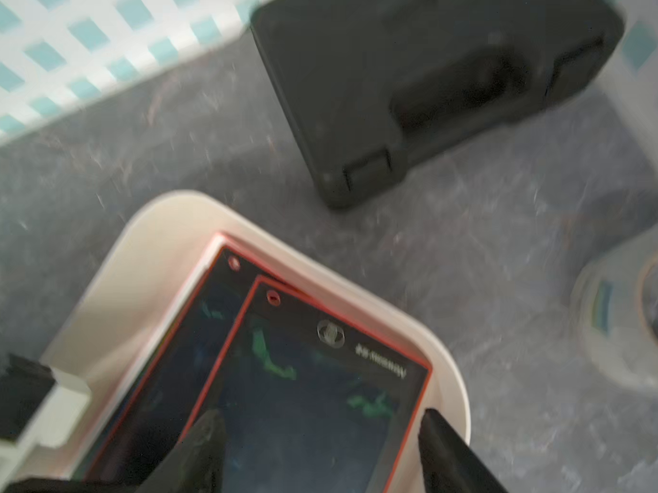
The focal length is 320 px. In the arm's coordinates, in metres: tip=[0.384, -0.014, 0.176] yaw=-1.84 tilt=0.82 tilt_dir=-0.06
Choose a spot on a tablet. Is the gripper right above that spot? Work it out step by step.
Tablet: at (317, 391)
Spot straight below the gripper: (370, 398)
Gap right in the picture ≈ -0.039 m
Gap up in the picture ≈ 0.003 m
Picture right, in the arm's axes = (cos(yaw), sin(yaw)) = (cos(-1.84), sin(-1.84)) = (-0.266, -0.964)
Picture up, in the arm's axes = (-sin(yaw), cos(yaw)) = (0.964, -0.266)
Move = gap right · picture right + gap up · picture up = -0.039 · (-0.266, -0.964) + 0.003 · (0.964, -0.266) = (0.013, 0.037) m
Target = tip + move = (0.384, -0.014) + (0.013, 0.037) = (0.397, 0.023) m
Distance to move = √(0.013² + 0.037²) = 0.039 m
Lined up (within 0.02 m)? 0.039 ≥ 0.02, so no
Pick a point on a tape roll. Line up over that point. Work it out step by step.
Tape roll: at (607, 304)
Spot straight below the gripper: (370, 398)
Gap right in the picture ≈ 0.149 m
Gap up in the picture ≈ 0.055 m
Picture right, in the arm's axes = (cos(yaw), sin(yaw)) = (cos(-1.84), sin(-1.84)) = (-0.266, -0.964)
Picture up, in the arm's axes = (-sin(yaw), cos(yaw)) = (0.964, -0.266)
Move = gap right · picture right + gap up · picture up = 0.149 · (-0.266, -0.964) + 0.055 · (0.964, -0.266) = (0.013, -0.158) m
Target = tip + move = (0.384, -0.014) + (0.013, -0.158) = (0.397, -0.172) m
Distance to move = √(0.013² + (-0.158)²) = 0.159 m
Lined up before moving (within 0.02 m)? 0.159 ≥ 0.02, so no
